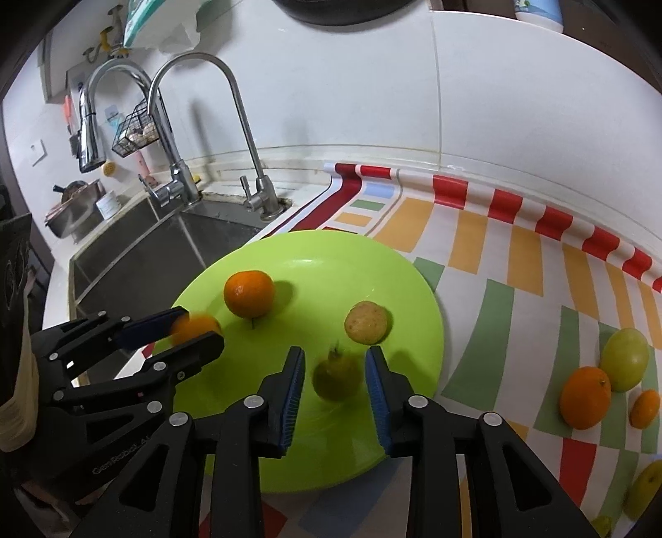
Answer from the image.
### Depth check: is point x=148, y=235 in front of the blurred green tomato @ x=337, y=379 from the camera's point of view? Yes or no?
No.

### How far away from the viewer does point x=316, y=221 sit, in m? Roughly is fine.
0.30 meters from the camera.

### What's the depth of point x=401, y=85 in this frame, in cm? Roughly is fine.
It's roughly 22 centimeters from the lens.

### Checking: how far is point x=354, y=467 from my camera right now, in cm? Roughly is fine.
That's 10 centimeters.

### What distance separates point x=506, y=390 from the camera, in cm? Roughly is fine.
Depth: 13 centimeters.

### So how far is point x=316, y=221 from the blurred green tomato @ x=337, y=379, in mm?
I get 210 millimeters.

